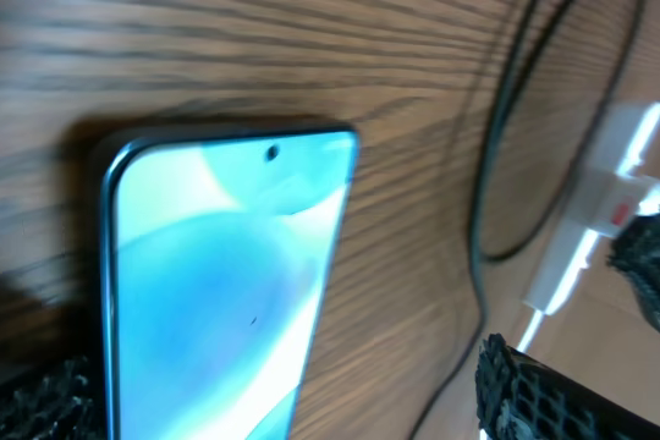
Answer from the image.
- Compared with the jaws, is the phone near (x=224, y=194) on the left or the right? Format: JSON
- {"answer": "left"}
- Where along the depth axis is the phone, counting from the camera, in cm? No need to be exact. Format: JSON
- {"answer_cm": 9}
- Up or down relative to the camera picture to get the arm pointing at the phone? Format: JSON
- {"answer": "up"}
